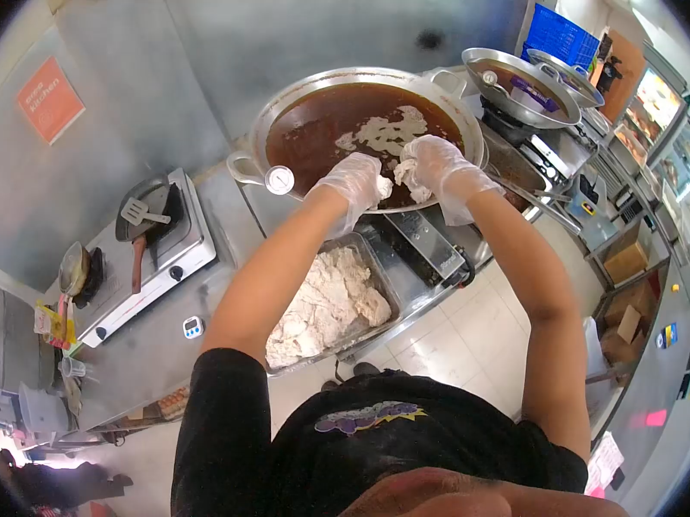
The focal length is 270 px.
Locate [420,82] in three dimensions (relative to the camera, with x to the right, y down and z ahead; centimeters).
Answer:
(22.2, -51.9, 63.1)

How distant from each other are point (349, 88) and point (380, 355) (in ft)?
4.35

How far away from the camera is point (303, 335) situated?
609mm

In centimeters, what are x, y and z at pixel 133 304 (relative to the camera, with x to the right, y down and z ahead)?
(-67.3, 15.0, 63.4)

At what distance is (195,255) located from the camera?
674 millimetres

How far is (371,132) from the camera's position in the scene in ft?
1.89

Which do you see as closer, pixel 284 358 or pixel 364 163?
pixel 364 163

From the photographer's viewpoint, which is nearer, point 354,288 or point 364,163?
point 364,163

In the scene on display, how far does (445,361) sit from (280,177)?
4.684ft

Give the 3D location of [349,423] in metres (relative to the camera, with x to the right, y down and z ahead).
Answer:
(0.005, 0.183, 0.253)

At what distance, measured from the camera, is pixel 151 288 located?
64.5 centimetres

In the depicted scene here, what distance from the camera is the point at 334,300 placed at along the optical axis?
62.9cm

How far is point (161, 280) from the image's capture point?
65.7 centimetres

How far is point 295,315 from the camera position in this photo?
621mm

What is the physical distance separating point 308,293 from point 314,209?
35.4 cm

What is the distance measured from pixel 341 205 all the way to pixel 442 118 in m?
0.48

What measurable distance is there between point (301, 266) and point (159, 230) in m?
0.67

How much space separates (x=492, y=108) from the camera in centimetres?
85.6

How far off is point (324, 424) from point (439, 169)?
14.47 inches

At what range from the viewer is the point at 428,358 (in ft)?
4.67
